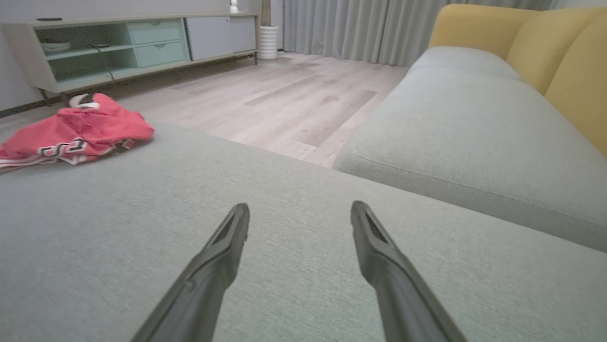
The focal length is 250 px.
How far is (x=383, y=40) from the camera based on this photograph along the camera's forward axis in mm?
3297

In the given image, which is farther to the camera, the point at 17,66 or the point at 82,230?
the point at 17,66

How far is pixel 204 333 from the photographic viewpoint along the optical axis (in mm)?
59

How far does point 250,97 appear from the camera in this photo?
194.3 centimetres

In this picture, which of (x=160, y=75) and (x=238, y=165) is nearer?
(x=238, y=165)

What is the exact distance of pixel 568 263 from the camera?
24.3 cm

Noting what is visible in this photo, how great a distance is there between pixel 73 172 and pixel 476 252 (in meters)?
0.51

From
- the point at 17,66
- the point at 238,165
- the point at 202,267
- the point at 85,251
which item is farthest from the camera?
the point at 17,66

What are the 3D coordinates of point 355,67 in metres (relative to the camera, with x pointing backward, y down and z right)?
(-3.085, -1.214, 0.614)

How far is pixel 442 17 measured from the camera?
7.399ft

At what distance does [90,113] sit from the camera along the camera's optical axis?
0.39 metres

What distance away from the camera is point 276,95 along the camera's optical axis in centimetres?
201.4

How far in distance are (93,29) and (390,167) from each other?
219.8cm

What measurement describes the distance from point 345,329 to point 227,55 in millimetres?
2783

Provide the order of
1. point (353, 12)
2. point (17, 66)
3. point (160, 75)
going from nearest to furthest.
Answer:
point (17, 66) → point (160, 75) → point (353, 12)

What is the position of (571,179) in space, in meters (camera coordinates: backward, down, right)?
(-0.431, 0.015, 0.467)

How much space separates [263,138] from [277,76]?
54.88 inches

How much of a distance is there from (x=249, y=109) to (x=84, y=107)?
53.17 inches

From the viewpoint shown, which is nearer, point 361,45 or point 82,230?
point 82,230

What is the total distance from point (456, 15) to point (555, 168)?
2307 millimetres

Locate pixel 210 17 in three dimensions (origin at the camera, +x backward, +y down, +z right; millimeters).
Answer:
(-2224, -1316, -800)

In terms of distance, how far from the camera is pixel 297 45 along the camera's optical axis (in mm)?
3828

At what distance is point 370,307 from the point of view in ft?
0.61
